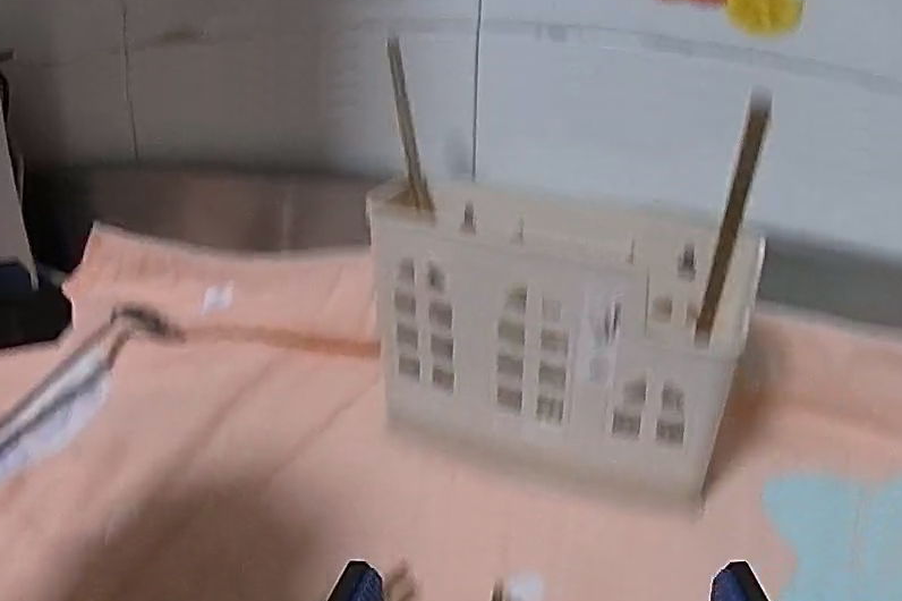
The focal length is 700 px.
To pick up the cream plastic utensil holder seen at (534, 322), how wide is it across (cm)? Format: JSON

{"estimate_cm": 18.6}

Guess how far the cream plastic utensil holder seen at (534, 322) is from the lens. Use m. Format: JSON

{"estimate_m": 0.328}

